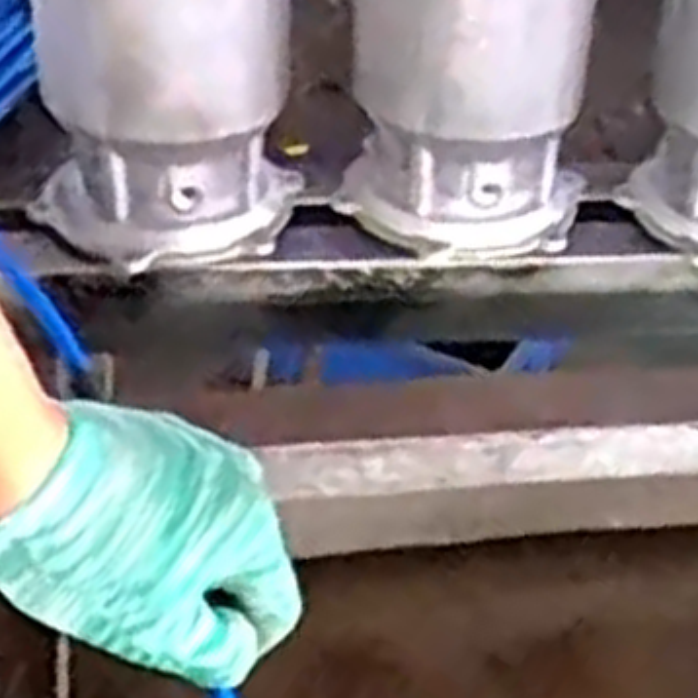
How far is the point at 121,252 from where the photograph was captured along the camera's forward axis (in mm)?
777

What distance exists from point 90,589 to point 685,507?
0.330m

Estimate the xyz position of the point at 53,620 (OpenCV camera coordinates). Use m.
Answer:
(-0.101, 0.093, 0.527)

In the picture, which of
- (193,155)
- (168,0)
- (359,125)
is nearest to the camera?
(168,0)

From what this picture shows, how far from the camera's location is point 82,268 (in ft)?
2.555

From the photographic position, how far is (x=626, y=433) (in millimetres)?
704

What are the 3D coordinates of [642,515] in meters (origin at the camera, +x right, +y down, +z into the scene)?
(0.147, 0.084, 0.738)

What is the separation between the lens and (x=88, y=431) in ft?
1.803

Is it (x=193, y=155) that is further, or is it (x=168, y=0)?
(x=193, y=155)

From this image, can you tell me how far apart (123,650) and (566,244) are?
1.213 feet

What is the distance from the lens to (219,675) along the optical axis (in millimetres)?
538

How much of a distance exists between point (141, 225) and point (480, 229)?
0.175 m

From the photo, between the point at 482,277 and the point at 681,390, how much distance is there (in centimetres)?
12.6

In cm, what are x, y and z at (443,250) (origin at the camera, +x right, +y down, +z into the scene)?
(5.0, -5.2, 78.8)

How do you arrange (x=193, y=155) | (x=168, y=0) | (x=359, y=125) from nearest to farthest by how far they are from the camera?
(x=168, y=0) → (x=193, y=155) → (x=359, y=125)

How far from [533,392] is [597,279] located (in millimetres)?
106

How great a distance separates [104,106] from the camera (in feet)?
2.385

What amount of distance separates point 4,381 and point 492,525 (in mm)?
307

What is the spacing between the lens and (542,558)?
0.741 m

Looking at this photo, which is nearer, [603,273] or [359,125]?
[603,273]

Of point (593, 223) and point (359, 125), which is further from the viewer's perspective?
point (359, 125)

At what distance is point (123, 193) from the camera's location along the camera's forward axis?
0.776 m

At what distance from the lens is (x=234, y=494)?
0.541 meters
